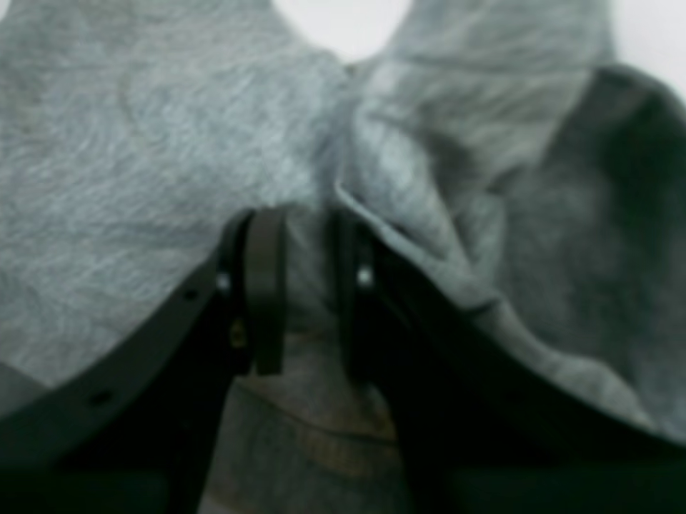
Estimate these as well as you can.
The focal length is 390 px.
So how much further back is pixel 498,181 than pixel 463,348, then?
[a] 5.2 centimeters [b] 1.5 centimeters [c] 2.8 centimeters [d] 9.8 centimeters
a
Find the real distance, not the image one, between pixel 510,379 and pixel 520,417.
0.8 centimeters.
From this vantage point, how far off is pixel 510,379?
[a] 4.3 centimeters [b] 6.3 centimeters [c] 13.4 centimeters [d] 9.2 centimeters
b
